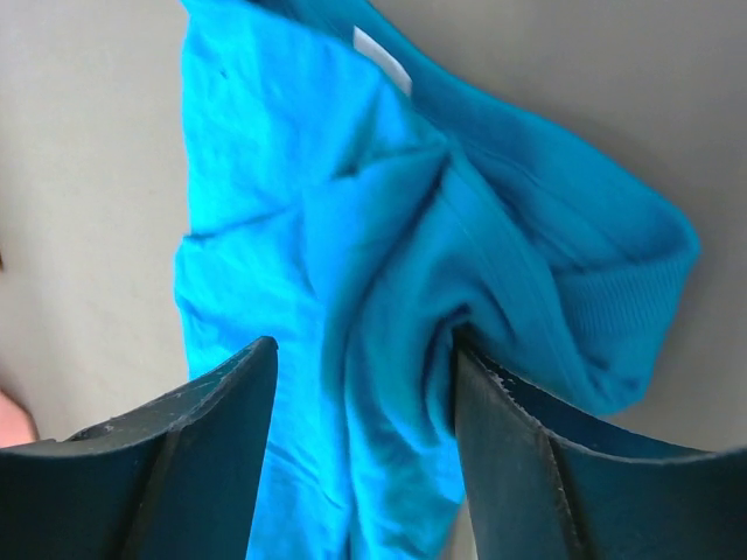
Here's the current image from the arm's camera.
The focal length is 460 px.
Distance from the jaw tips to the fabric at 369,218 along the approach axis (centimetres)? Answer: 0.9
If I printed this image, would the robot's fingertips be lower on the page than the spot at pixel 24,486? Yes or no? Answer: no
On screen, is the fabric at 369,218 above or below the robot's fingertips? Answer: above
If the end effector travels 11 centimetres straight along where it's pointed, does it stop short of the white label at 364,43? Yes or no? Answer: no
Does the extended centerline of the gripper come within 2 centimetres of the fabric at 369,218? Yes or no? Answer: no
